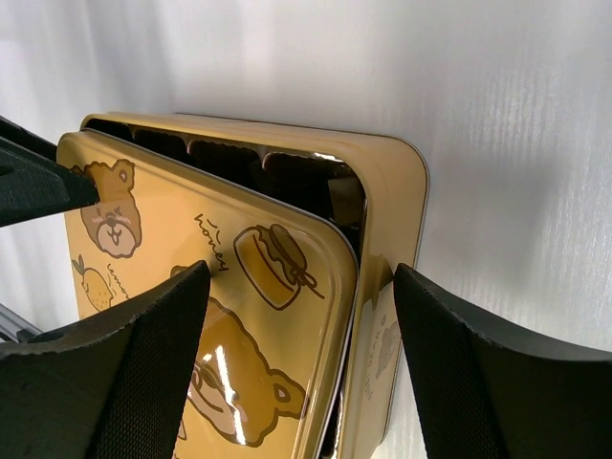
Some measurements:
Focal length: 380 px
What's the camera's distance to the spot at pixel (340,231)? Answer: Approximately 12.3 cm
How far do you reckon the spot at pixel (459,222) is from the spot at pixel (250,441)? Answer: Approximately 12.9 cm
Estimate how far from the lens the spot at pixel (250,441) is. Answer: Approximately 15.8 cm
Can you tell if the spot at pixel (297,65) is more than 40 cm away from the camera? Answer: Nope
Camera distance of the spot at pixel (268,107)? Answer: Approximately 19.9 cm
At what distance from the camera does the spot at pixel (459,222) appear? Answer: Approximately 15.8 cm
